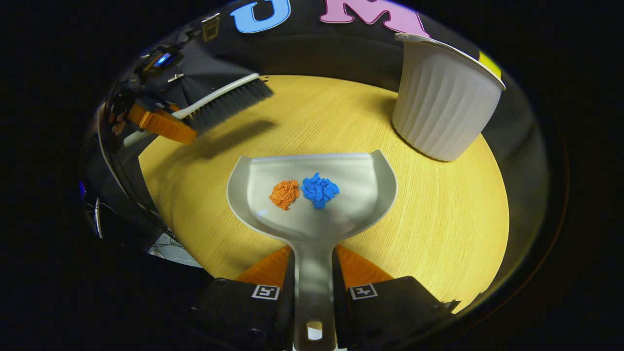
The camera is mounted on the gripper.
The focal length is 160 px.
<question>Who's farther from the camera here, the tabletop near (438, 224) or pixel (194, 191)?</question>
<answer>pixel (194, 191)</answer>
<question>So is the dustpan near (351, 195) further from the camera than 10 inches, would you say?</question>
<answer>no</answer>
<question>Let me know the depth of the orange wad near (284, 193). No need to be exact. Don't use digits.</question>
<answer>seven inches</answer>
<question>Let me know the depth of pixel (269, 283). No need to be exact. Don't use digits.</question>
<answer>three inches</answer>
